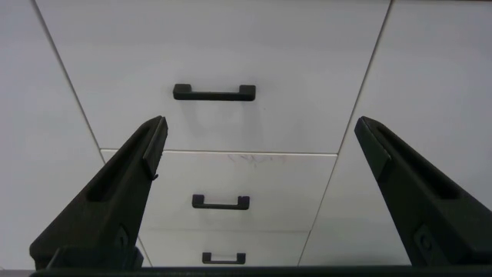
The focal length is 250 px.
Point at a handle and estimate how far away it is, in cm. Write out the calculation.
Position in the image: (183, 93)
Edges: (173, 92), (254, 93)
Size in the image = √((254 − 173)² + (93 − 92)²) = 81 px
True size ≈ 9.8 cm
Depth = focal length × true size ÷ size in the image = 250 × 9.8 ÷ 81 = 30.2 cm
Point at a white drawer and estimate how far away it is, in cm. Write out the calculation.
Position in the image: (177, 248)
Edges: (144, 247), (301, 250)
Size in the image = √((301 − 144)² + (250 − 247)²) = 157 px
True size ≈ 35.5 cm
Depth = focal length × true size ÷ size in the image = 250 × 35.5 ÷ 157 = 56.5 cm
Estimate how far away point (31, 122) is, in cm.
34.9
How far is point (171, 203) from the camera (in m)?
0.463
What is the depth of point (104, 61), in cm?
29.3
